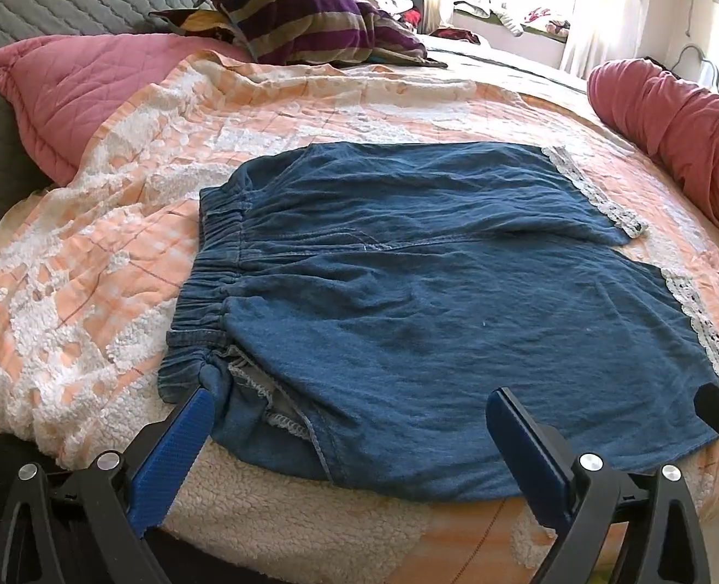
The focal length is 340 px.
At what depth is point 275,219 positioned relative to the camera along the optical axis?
24.5 cm

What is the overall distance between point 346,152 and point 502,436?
0.309 m

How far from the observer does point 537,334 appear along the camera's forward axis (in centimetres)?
20.0

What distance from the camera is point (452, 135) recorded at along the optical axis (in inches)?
17.05

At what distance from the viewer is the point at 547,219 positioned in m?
0.270

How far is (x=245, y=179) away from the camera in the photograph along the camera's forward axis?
281 millimetres

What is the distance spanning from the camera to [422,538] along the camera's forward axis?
5.08 inches

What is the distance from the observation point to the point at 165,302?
0.205m

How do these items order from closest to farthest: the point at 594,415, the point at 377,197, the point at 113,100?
the point at 594,415, the point at 377,197, the point at 113,100

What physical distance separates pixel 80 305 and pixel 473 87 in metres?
0.714

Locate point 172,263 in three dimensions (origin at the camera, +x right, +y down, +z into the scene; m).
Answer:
(-0.145, -0.023, 0.231)

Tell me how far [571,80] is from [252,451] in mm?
1699

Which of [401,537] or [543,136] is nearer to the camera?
[401,537]

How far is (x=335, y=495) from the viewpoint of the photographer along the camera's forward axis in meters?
0.138

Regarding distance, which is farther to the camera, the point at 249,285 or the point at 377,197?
the point at 377,197

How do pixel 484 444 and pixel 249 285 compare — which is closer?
pixel 484 444

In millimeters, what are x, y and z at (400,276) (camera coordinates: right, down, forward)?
(28, -11, 227)

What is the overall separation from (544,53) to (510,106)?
253.2 cm

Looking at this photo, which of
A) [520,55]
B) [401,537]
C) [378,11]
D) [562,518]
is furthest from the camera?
[520,55]

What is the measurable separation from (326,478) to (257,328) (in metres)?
0.083

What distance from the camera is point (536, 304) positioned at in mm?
216

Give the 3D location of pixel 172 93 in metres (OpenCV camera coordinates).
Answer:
(-0.274, -0.296, 0.375)

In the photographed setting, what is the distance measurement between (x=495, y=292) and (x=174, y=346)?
0.209 m
